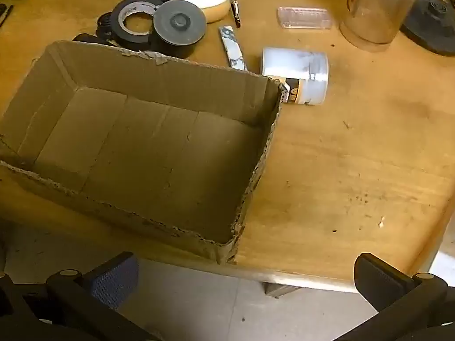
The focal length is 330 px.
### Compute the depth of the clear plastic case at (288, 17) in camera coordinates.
38.4 cm.

